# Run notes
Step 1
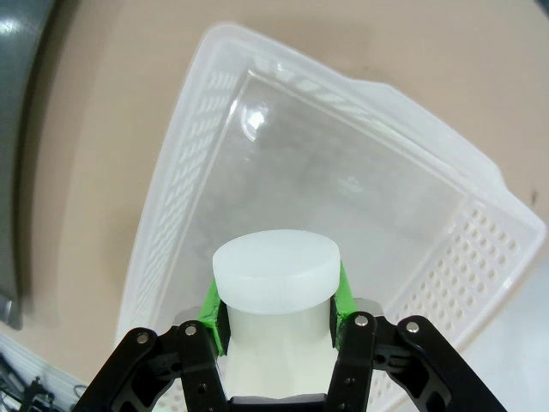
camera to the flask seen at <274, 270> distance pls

11.1 centimetres

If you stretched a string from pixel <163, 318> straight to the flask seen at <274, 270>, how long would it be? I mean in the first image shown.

19.4 centimetres

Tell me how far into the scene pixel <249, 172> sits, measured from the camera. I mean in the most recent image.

20.2 centimetres

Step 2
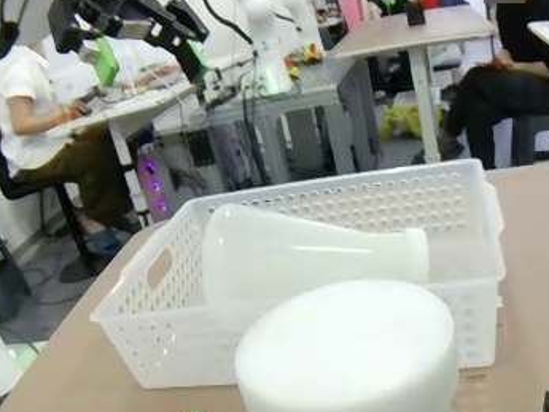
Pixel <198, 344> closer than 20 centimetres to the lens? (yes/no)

No

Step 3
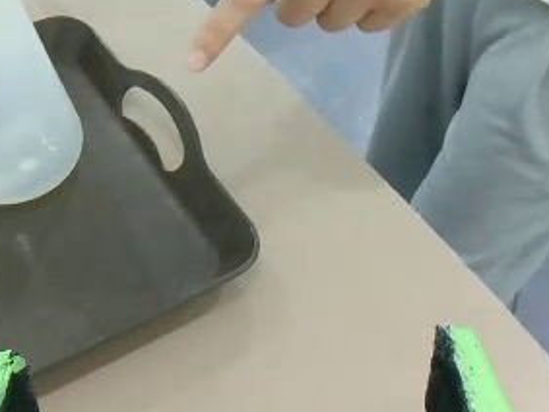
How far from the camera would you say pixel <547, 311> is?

151.2 centimetres

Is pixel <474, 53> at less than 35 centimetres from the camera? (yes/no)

No

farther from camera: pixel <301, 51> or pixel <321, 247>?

Pixel <301, 51>

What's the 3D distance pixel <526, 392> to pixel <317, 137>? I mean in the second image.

249.9 centimetres

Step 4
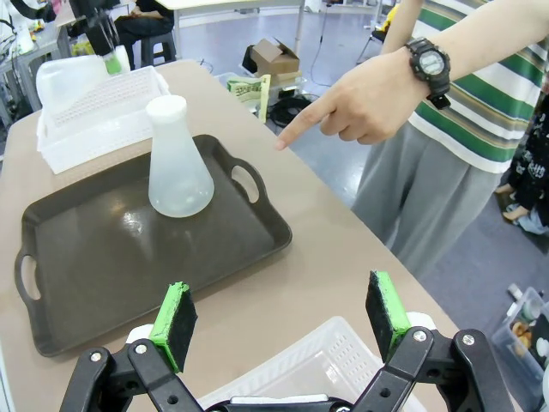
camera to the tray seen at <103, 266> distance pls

39.6 centimetres

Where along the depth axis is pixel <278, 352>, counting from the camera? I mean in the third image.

41.5 centimetres

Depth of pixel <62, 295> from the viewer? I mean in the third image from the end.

262.2 centimetres

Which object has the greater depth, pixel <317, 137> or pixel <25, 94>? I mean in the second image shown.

Pixel <317, 137>

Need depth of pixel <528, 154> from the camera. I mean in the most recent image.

154.5 centimetres

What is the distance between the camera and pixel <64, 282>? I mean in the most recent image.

37.2 centimetres

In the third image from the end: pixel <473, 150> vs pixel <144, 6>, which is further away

Pixel <473, 150>

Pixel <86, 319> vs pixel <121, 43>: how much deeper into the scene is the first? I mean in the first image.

10.2 centimetres

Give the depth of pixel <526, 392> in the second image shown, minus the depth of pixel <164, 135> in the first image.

12.7 centimetres

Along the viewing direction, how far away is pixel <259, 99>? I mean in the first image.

18.1 centimetres

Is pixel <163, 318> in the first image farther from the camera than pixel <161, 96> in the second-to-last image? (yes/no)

No

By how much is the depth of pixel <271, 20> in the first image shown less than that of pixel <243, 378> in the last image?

10.2 centimetres

